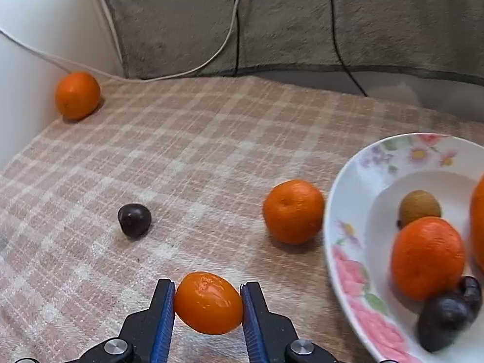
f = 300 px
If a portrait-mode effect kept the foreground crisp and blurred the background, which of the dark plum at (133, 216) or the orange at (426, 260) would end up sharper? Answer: the orange
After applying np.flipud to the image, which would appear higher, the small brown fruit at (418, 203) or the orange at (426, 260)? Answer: the orange
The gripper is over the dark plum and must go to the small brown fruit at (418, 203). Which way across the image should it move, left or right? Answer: right
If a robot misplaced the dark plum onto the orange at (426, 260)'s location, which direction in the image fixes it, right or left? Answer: left
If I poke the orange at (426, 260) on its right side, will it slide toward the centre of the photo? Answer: yes
